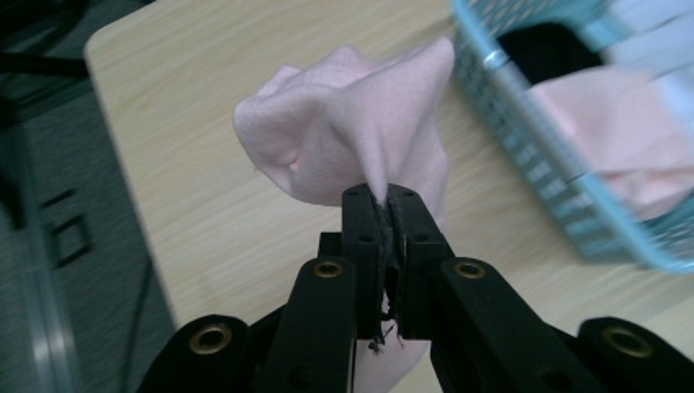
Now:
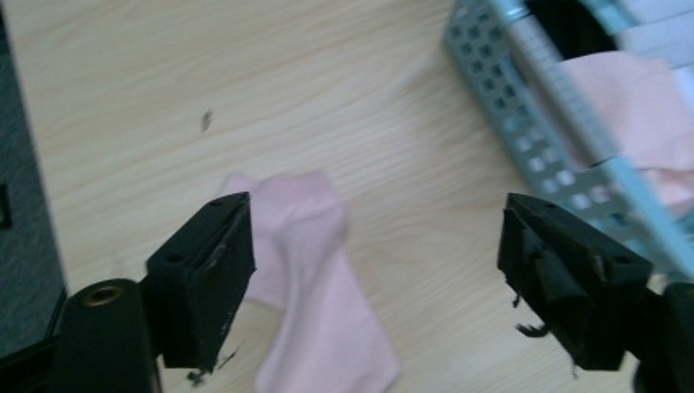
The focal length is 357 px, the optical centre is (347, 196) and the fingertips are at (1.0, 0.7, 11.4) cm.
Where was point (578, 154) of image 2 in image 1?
[556, 172]
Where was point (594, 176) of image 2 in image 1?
[571, 189]
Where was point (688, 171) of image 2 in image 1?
[673, 169]
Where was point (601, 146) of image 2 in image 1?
[572, 166]
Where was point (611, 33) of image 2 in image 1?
[596, 49]
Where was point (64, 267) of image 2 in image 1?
[166, 286]
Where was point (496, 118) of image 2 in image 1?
[499, 136]
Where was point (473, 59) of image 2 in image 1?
[473, 91]
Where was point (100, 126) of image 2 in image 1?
[178, 174]
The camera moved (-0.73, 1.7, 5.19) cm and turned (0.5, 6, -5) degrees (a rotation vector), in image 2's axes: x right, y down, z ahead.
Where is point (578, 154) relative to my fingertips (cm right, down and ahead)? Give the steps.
Match in image 1: (556, 172)
Lens distortion: small
Without the rotation = (556, 172) rotated by (-0.5, -6, 5) degrees = (510, 192)
Disparity in x = 510 - 578 = -68 px
Pixels from centre = 510 - 347 = 163 px
Depth = (focal length * move right - pixels from centre * move ahead) / disparity = (357 * (-0.73) - 163 * 5.19) / (-68) = (-260.61 - 845.97) / (-68) = -1106.58 / (-68) = 16.3 cm
Right of the camera: about 10.7 cm
Down from the camera: about -1.9 cm
From the fingertips = (right, down, depth) - fingertips = (10.7, -1.9, 16.3) - (1.0, 0.7, 11.4) = (9.7, -2.6, 4.9) cm
Would the fingertips close on that exact spot? no
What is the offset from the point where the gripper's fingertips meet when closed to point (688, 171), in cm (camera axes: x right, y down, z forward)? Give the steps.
Match in image 1: (673, 169)
Lens distortion: small
Without the rotation = (673, 169) rotated by (-0.5, -6, 5) degrees = (611, 199)
Disparity in x = 611 - 688 = -77 px
Pixels from centre = 611 - 347 = 264 px
Depth = (focal length * move right - pixels from centre * move ahead) / disparity = (357 * (-0.73) - 264 * 5.19) / (-77) = (-260.61 - 1370.16) / (-77) = -1630.77 / (-77) = 21.2 cm
Right of the camera: about 20.5 cm
Down from the camera: about -1.5 cm
From the fingertips = (right, down, depth) - fingertips = (20.5, -1.5, 21.2) - (1.0, 0.7, 11.4) = (19.5, -2.2, 9.8) cm
Would the fingertips close on that exact spot? no
